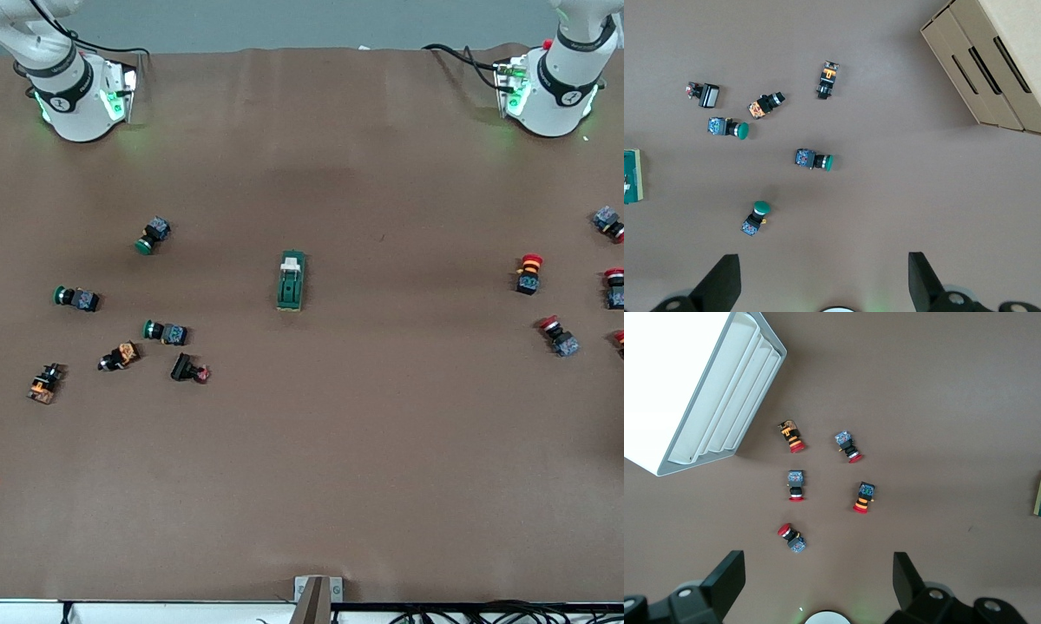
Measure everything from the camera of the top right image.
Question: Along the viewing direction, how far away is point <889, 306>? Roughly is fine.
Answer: 72 cm

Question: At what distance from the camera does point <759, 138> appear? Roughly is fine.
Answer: 65 cm

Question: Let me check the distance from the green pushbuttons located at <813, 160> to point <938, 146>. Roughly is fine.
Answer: 28 cm

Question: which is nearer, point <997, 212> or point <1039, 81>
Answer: point <1039, 81>

